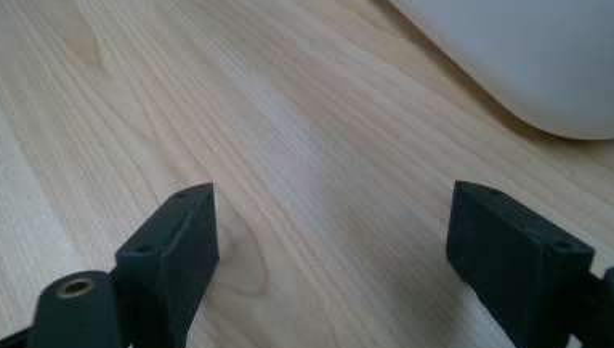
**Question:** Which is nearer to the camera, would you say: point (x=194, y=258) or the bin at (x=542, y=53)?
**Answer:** point (x=194, y=258)

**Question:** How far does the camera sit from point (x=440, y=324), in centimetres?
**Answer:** 9.3

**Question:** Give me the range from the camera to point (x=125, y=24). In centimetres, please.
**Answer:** 15.8

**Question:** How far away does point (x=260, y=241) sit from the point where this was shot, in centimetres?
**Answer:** 10.5

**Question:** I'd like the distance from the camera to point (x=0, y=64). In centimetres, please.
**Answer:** 14.3

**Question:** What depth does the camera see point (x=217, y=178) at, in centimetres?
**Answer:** 11.6

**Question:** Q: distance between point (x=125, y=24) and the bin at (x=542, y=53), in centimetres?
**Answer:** 16.5

